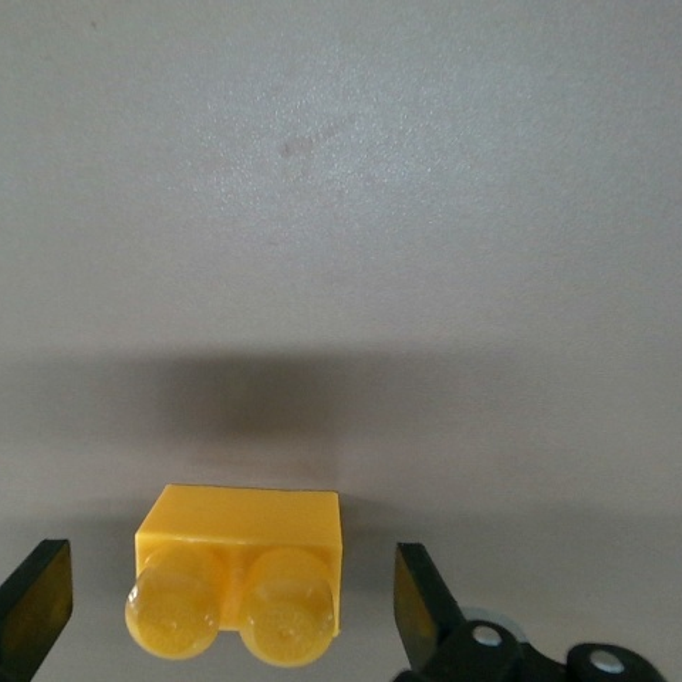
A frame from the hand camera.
(1) fingertips—the small yellow-orange two-stud plastic block distance?
Solution: Around 0.2 inches, I'd say.
